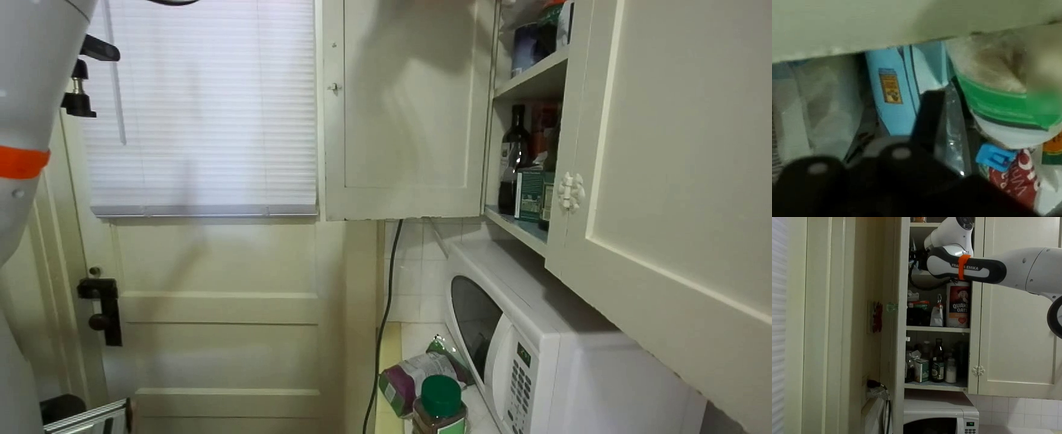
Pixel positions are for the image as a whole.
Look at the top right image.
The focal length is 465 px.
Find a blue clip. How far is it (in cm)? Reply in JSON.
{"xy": [996, 157], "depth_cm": 21.9}
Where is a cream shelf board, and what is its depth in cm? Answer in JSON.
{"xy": [876, 1], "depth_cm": 13.2}
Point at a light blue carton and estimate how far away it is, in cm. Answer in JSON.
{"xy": [895, 80], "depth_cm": 23.8}
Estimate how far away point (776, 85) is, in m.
0.226
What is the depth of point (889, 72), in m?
0.238
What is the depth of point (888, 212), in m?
0.111
